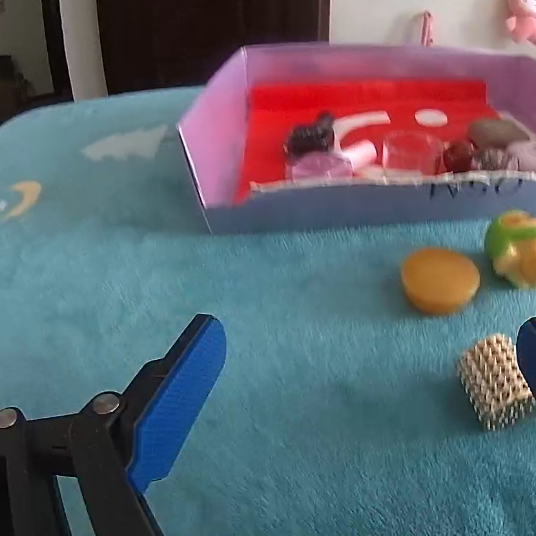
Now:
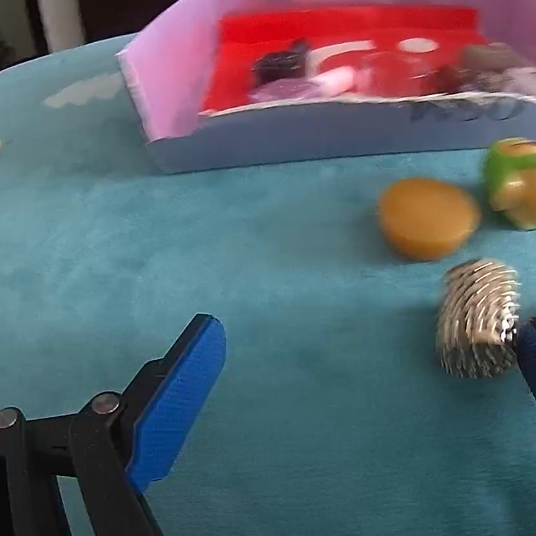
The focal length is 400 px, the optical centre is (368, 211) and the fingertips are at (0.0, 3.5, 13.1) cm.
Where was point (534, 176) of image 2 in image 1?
[530, 246]
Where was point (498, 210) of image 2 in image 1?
[500, 273]
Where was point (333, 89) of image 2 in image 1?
[358, 164]
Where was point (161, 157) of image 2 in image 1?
[209, 220]
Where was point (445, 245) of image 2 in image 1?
[454, 304]
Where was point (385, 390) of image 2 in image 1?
[406, 421]
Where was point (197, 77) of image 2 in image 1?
[233, 145]
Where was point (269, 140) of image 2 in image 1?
[305, 211]
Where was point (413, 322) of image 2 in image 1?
[429, 368]
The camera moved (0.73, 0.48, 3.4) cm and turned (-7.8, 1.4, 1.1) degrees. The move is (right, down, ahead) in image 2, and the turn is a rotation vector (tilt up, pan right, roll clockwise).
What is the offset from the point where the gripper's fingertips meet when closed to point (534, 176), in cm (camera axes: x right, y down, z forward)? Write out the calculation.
Match in image 1: (530, 246)
Lens distortion: too large to triangulate
Estimated depth ~ 15.1 cm
Right of the camera ~ 6.7 cm
Down from the camera ~ -1.4 cm
From the fingertips = (right, down, depth) - fingertips = (6.7, -1.4, 15.1) - (0.0, 3.5, 13.1) = (6.7, -4.9, 2.0) cm
Between the fingers? no
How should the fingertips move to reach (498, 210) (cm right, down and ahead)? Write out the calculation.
Match in image 1: (500, 273)
Lens distortion: too large to triangulate
Estimated depth ~ 16.3 cm
Right of the camera ~ 5.5 cm
Down from the camera ~ 0.0 cm
From the fingertips = (right, down, depth) - fingertips = (5.5, 0.0, 16.3) - (0.0, 3.5, 13.1) = (5.5, -3.5, 3.2) cm
Between the fingers? no
